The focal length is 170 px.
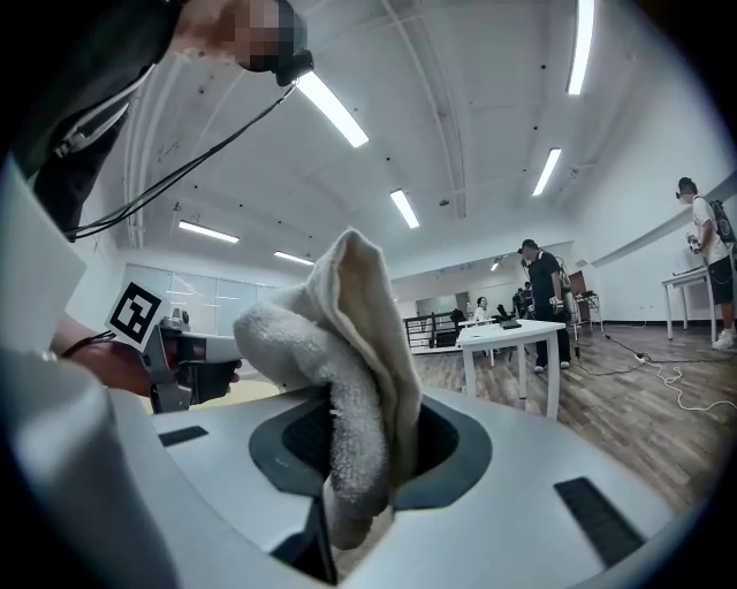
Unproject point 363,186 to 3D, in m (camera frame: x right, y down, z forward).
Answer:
(-0.157, -2.222, 3.176)

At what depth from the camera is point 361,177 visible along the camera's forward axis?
2.944 m

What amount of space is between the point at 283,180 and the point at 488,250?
471.6cm

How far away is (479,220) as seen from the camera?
379.9 centimetres

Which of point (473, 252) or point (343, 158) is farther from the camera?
point (473, 252)

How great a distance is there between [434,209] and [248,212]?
4.395 metres

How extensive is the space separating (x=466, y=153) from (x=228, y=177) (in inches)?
166.04

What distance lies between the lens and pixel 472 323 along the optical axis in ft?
8.164

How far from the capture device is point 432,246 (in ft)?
14.296

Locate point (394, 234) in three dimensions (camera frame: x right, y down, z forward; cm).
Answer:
(67.1, -180.4, 481.9)

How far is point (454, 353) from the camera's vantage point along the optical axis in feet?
12.192

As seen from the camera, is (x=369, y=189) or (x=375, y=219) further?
(x=375, y=219)

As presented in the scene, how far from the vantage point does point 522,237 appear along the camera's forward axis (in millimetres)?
3275

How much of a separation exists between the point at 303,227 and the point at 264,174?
5.914 feet

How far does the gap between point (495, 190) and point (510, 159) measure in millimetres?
885

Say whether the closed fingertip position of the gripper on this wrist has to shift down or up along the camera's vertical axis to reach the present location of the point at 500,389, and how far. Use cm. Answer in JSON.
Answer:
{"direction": "down", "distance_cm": 97.2}

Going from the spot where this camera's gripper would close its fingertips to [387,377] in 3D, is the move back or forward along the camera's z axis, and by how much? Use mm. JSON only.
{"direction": "back", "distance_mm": 20}

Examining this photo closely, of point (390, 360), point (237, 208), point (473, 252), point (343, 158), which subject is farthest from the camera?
point (473, 252)

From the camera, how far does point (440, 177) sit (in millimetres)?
2903

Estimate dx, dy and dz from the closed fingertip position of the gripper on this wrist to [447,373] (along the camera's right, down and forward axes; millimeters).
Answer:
(1214, 1163, 2394)

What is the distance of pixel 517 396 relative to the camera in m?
1.264

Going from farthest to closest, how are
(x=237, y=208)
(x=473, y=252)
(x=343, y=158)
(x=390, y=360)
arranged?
(x=473, y=252)
(x=237, y=208)
(x=343, y=158)
(x=390, y=360)

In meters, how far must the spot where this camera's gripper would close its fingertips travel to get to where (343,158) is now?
3.416

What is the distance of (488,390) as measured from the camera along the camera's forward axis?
1.583 m

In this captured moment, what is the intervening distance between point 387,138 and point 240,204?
126.64 inches

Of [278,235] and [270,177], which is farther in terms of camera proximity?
[278,235]

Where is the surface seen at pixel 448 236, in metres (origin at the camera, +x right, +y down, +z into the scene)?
(2.009, -1.567, 4.170)
